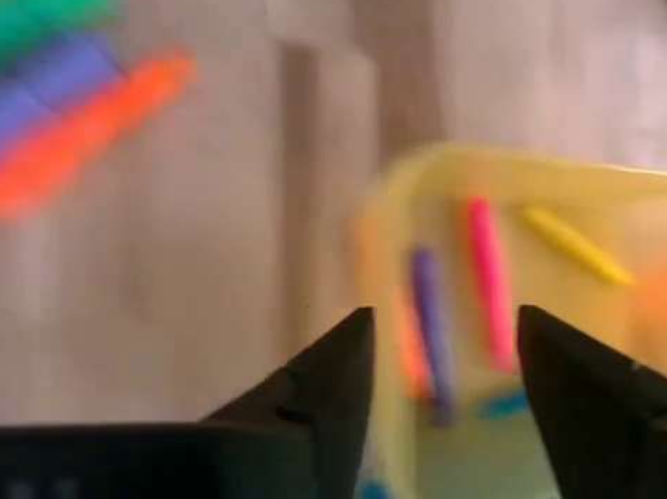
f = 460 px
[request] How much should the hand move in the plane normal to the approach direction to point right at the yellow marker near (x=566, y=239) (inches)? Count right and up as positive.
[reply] 3.1, -1.1
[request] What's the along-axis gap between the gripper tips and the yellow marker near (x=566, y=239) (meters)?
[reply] 0.140
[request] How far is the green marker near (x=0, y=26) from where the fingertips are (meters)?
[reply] 0.161
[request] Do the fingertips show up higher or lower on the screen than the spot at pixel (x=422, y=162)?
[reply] lower
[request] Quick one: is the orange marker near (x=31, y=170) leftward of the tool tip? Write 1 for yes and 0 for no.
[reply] 1
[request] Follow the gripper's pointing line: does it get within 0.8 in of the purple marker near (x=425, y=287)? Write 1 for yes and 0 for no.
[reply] 0
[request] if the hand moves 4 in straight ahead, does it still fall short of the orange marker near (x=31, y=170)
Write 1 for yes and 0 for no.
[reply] 0
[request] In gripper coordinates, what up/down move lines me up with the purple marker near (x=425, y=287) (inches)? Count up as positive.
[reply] -1.5
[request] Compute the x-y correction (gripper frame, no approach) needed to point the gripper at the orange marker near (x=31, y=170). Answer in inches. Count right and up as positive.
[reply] -5.2, 1.1
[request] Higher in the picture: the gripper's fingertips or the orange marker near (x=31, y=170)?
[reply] the orange marker near (x=31, y=170)
